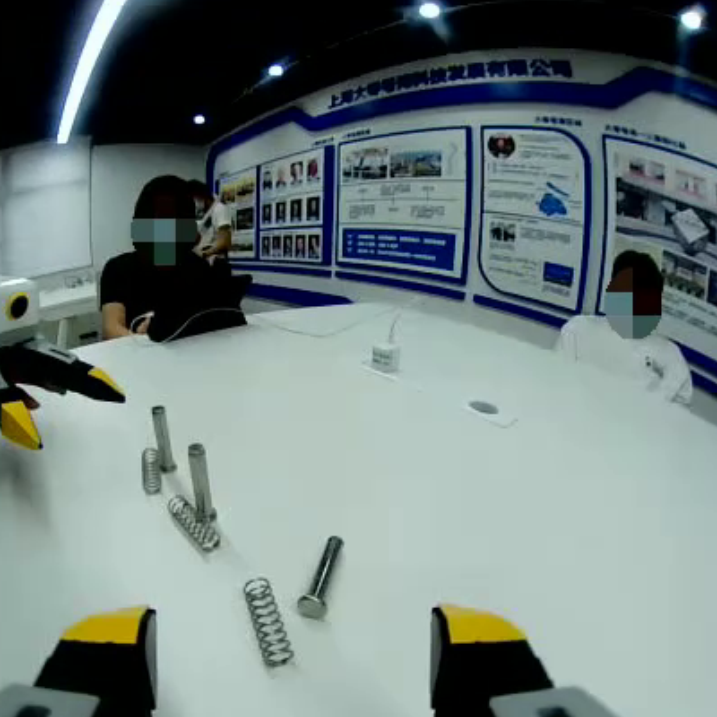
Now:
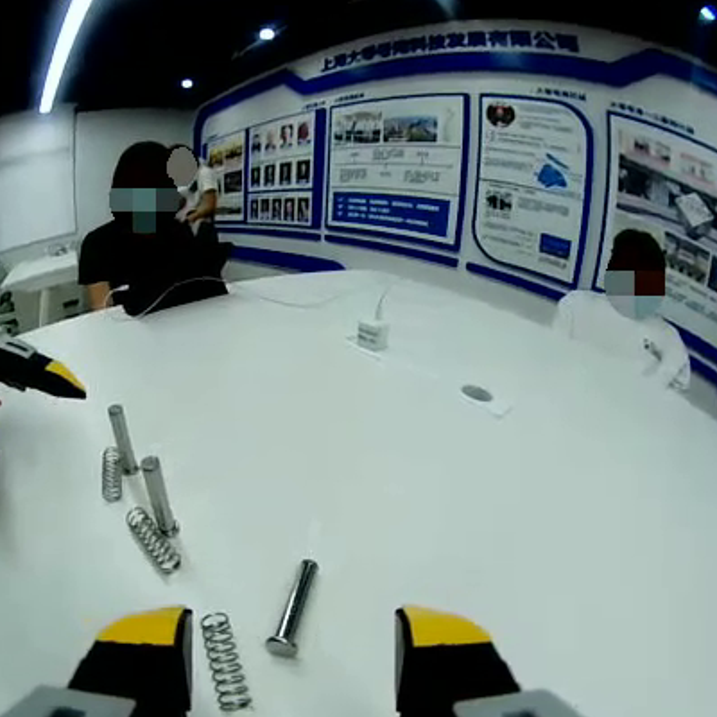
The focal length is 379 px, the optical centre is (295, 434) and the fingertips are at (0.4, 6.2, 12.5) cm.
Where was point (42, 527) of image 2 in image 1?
[81, 514]
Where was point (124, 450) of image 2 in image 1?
[163, 450]
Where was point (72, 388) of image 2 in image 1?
[112, 392]
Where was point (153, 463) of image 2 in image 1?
[198, 449]
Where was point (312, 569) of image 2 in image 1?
[339, 545]
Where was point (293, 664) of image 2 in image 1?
[321, 626]
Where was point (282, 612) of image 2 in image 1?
[314, 578]
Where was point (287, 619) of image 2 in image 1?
[321, 581]
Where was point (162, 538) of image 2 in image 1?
[201, 522]
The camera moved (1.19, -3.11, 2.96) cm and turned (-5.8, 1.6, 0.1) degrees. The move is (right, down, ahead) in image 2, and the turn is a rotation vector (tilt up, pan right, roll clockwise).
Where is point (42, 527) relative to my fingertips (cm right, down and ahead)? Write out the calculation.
Same point in image 1: (81, 514)
Lens distortion: too large to triangulate
Depth by eye ≈ 22.3 cm
Right of the camera ≈ -18.2 cm
Down from the camera ≈ 6.7 cm
Offset = (right, down, depth) - fingertips = (-18.2, 6.7, 22.3) - (0.4, 6.2, 12.5) = (-18.6, 0.5, 9.8) cm
Would closing now pinch that exact spot? no
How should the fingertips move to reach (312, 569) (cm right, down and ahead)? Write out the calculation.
Same point in image 1: (339, 545)
Lens distortion: small
Without the rotation = (339, 545) rotated by (5.8, -1.6, -0.1) degrees = (328, 504)
Disparity in y = 504 - 569 = -65 px
Pixels from centre = 504 - 434 = 70 px
Depth = (focal length × move down - pixels from centre × move ahead) / disparity = (379 × (-3.11) - 70 × 2.96) / (-65) = (-1178.69 - 207.2) / (-65) = -1385.89 / (-65) = 21.3 cm
Right of the camera ≈ 1.0 cm
Down from the camera ≈ 8.0 cm
Offset = (right, down, depth) - fingertips = (1.0, 8.0, 21.3) - (0.4, 6.2, 12.5) = (0.6, 1.8, 8.8) cm
Would closing now pinch that exact spot? no
